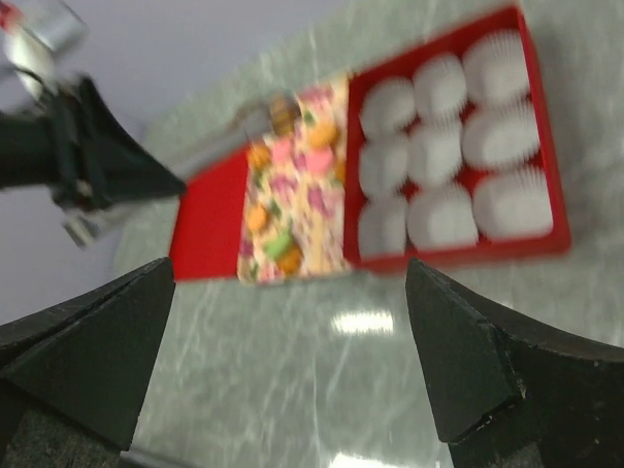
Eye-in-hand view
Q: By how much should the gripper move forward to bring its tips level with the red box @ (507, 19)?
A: roughly 343 mm
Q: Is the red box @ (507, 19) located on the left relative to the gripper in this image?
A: no
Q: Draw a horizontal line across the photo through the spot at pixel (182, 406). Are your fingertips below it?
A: no
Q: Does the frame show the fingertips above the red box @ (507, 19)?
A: no
